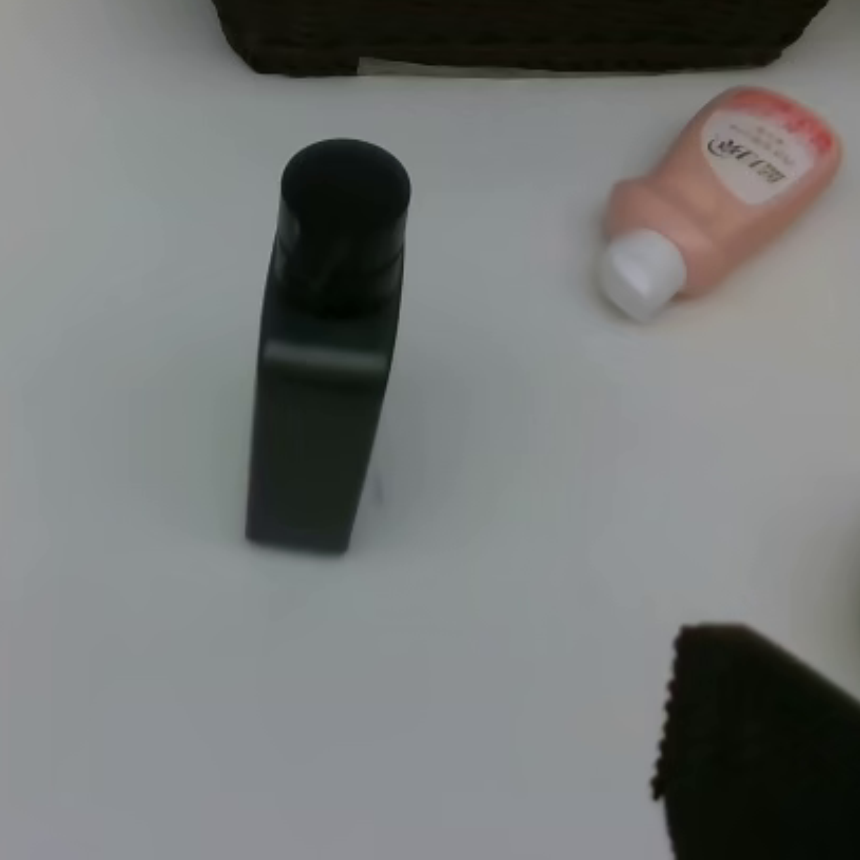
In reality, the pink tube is 0.049 metres wide.
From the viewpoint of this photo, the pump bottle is 0.316 metres away.
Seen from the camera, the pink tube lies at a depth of 0.462 metres.
